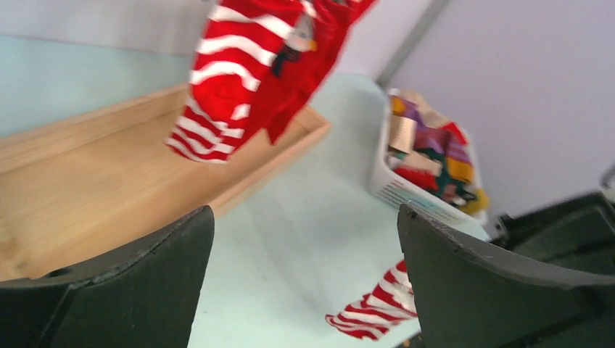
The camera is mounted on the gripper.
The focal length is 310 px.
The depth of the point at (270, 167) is 0.542 m.
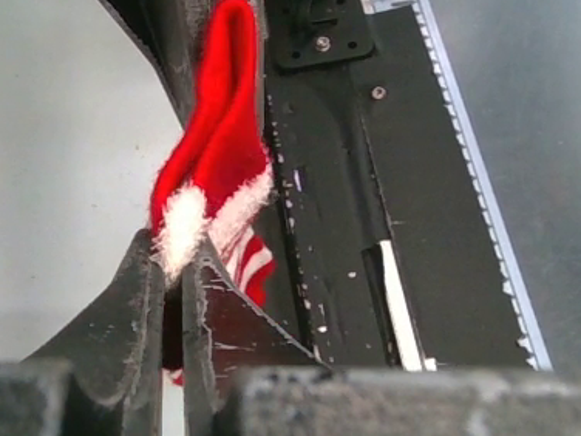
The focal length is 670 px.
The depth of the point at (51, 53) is 0.490 m.
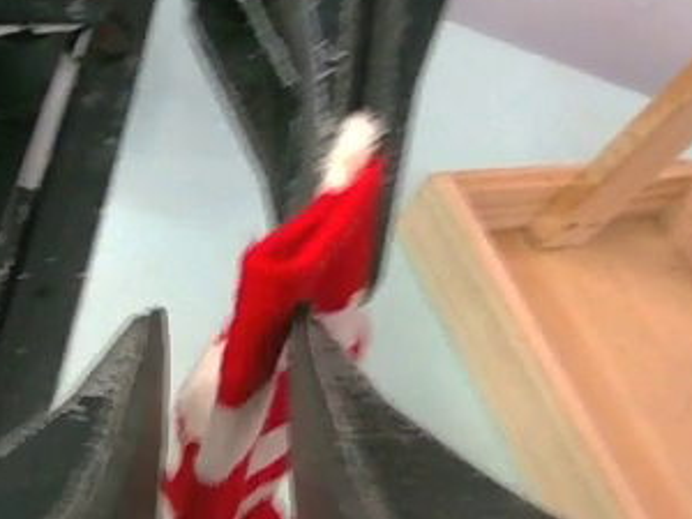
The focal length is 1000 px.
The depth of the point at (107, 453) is 0.091 m.
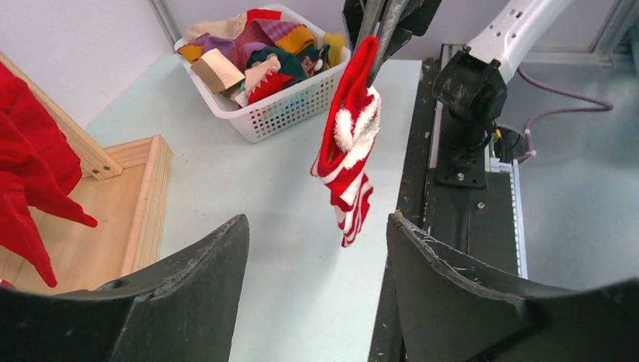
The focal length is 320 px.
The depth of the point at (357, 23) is 0.215 m.
